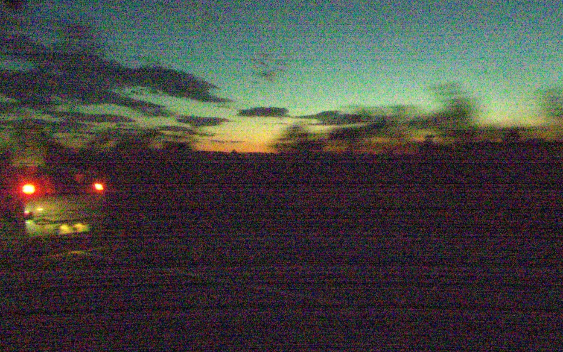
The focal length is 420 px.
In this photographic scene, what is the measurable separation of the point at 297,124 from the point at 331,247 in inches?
549

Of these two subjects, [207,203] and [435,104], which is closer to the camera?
[435,104]

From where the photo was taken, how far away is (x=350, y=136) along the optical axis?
19471mm

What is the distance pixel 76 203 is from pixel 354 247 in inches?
203

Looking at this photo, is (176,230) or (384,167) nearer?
(176,230)

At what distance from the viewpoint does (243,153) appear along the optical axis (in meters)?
27.3

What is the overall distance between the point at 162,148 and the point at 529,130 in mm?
22130

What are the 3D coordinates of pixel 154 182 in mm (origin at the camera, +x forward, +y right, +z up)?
(25505, -7326, -340)

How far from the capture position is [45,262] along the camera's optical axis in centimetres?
746

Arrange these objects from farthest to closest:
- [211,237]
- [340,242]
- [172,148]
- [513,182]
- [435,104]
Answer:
[172,148] → [435,104] → [513,182] → [211,237] → [340,242]

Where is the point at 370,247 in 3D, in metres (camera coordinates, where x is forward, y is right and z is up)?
(8.33, 1.81, -1.38)

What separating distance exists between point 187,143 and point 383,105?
1352 centimetres

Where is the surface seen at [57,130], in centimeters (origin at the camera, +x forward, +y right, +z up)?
(4053, -2007, 399)

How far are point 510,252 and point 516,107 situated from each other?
31.4 ft

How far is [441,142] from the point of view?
54.1 feet

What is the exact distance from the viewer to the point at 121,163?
3164cm

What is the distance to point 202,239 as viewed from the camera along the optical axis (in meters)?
9.69

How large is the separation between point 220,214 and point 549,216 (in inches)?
414

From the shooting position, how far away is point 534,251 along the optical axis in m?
7.61

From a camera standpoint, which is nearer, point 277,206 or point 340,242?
point 340,242

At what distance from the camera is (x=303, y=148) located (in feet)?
67.3

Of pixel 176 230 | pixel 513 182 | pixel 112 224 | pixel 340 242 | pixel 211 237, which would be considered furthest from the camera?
pixel 513 182

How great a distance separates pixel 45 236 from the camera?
24.8ft
